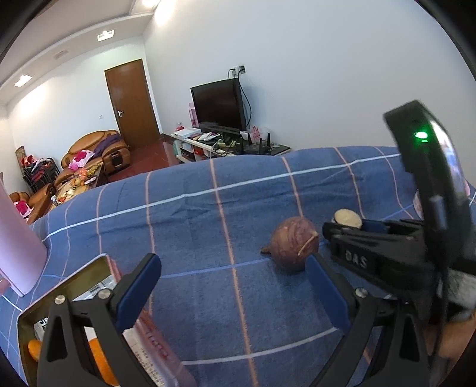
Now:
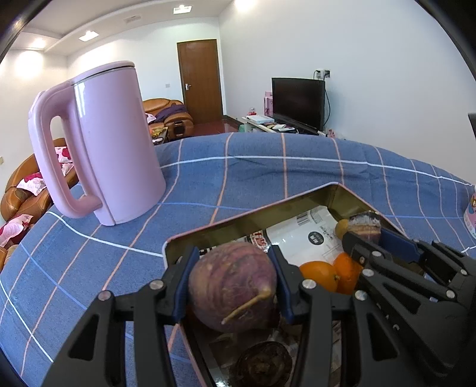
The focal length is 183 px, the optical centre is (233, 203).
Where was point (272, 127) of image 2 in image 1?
[198, 138]
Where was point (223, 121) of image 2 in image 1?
[160, 140]
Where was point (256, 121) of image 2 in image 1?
[183, 136]
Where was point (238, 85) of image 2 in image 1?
[166, 101]
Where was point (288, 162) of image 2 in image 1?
[98, 224]
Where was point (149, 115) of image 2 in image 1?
[87, 152]
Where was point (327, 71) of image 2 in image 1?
[242, 67]
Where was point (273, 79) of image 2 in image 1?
[192, 89]
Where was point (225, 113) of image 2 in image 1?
[161, 132]
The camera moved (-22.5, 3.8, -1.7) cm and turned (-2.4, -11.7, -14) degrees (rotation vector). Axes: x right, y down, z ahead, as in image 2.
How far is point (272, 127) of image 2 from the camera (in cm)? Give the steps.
Same point in image 1: (198, 138)
Lens distortion: too large to triangulate
Depth by eye ≈ 166.7 cm
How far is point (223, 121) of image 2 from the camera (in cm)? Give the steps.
Same point in image 1: (160, 140)
Lens distortion: too large to triangulate
Depth by eye ≈ 388.8 cm
